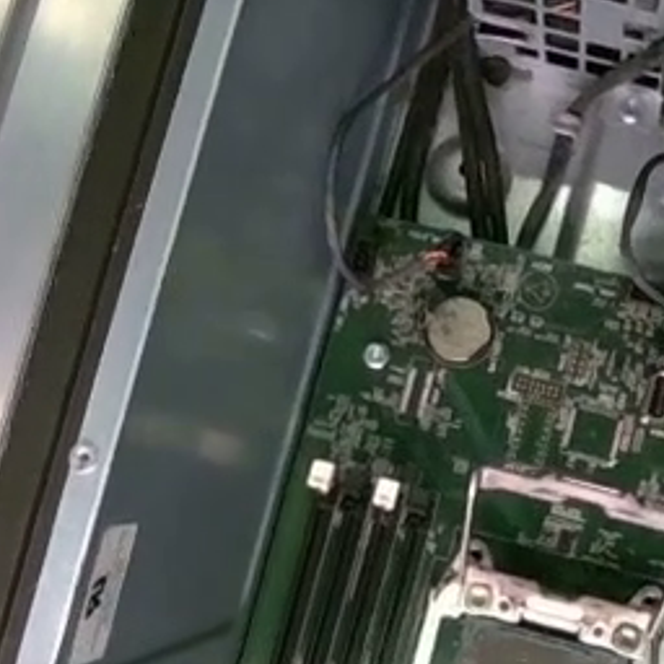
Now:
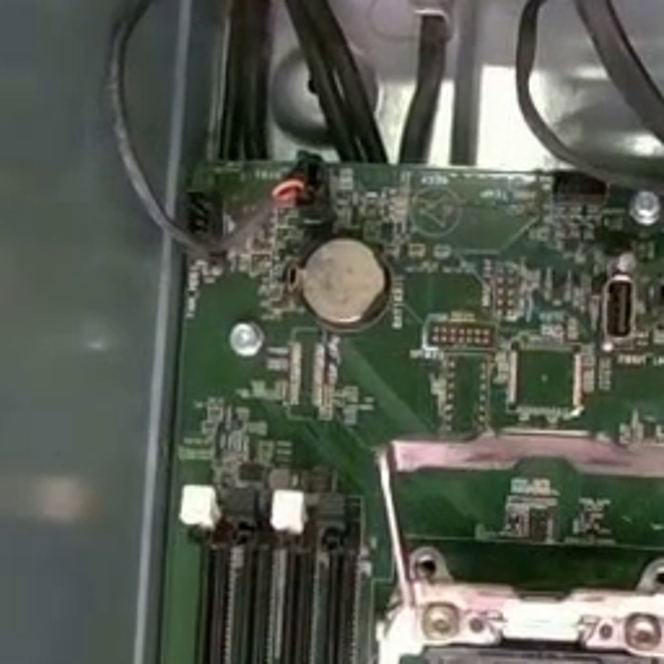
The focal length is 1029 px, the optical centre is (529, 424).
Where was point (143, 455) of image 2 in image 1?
[285, 428]
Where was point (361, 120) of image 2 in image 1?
[494, 206]
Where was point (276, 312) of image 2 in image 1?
[402, 340]
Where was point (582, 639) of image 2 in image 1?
[579, 633]
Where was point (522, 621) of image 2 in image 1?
[539, 610]
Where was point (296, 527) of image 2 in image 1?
[388, 507]
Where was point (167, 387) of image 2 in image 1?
[309, 380]
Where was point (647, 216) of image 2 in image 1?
out of view
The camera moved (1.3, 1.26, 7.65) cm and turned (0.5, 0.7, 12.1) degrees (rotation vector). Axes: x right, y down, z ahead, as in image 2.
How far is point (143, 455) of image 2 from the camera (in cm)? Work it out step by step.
In image 1: (285, 428)
Lens distortion: small
With the camera's turn undone = (285, 428) rotated by (-0.5, -0.7, -12.1) degrees = (279, 489)
Parallax in x = 279 - 143 = 136 px
Pixels from centre = 279 - 529 = -250 px
Depth = (focal length * move right - pixels from centre * move ahead) / parallax = (1029 * 1.3 - (-250) * 7.65) / 136 = (1337.7 - (-1912.5)) / 136 = 3250.2 / 136 = 23.9 cm
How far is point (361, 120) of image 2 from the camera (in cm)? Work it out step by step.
In image 1: (494, 206)
Lens distortion: small
With the camera's turn undone = (494, 206) rotated by (-0.5, -0.7, -12.1) degrees = (438, 229)
Parallax in y = 229 - 120 = 109 px
Pixels from centre = 229 - 424 = -195 px
Depth = (focal length * move down - pixels from centre * move ahead) / parallax = (1029 * 1.26 - (-195) * 7.65) / 109 = (1296.54 - (-1491.75)) / 109 = 2788.29 / 109 = 25.6 cm
